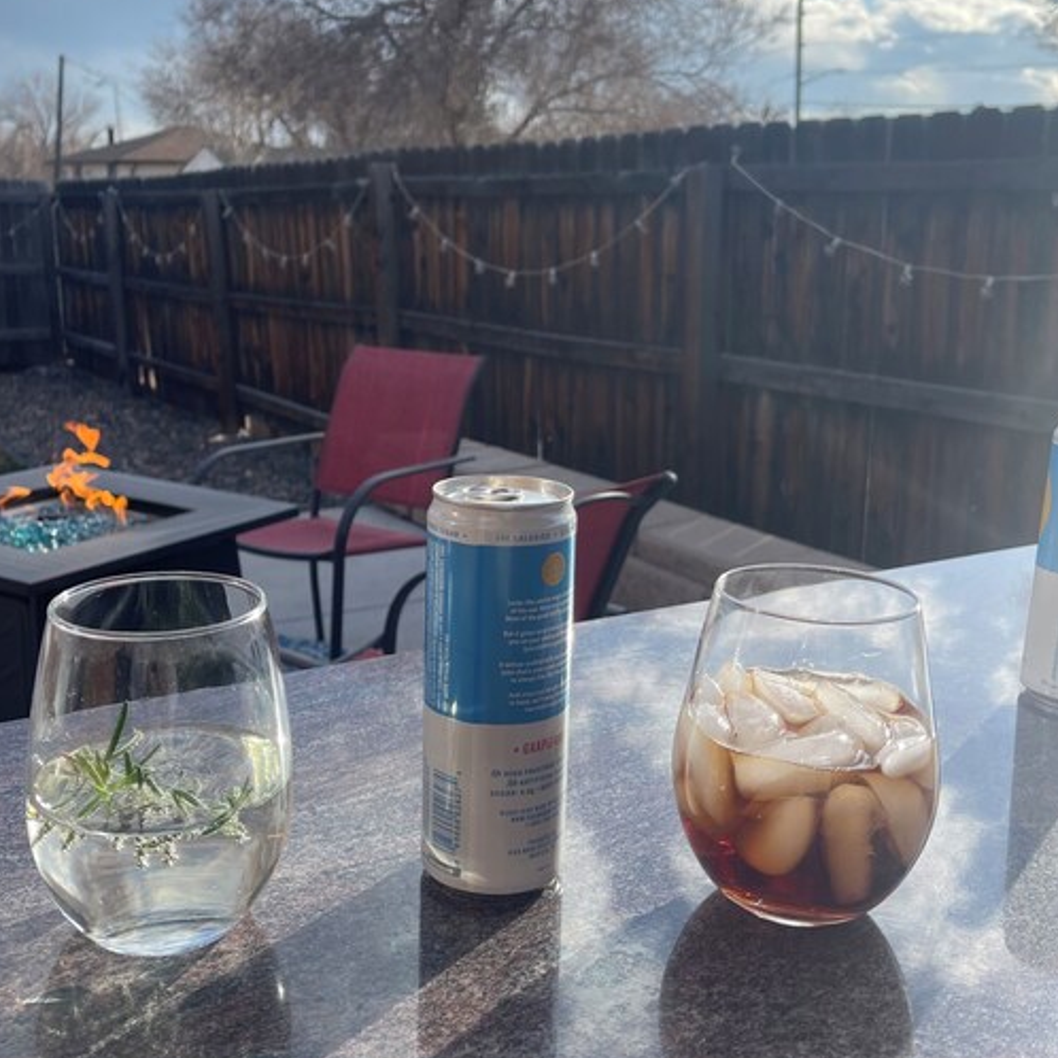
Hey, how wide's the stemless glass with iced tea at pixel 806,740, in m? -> 0.093 m.
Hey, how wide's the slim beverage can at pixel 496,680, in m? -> 0.053 m.
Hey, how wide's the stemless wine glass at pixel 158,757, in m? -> 0.089 m.
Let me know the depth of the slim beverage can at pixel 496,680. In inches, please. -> 20.7 in.
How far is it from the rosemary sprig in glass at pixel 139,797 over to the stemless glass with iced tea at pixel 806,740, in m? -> 0.234 m.
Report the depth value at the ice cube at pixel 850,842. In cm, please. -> 50.8 cm.
